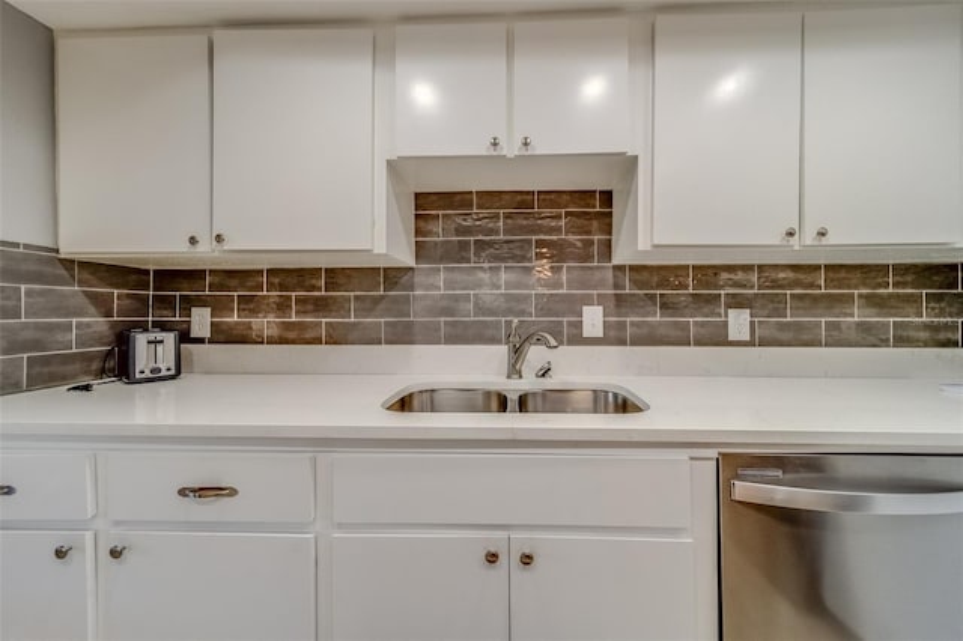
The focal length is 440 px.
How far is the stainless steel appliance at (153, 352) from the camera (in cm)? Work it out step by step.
Edges: (117, 355), (180, 355)
Actual size ≈ 22.3 cm
Apparent size = 180 - 117 = 63 px
Distance = focal length · actual size / apparent size = 440 · 22.3 / 63 = 155.7 cm
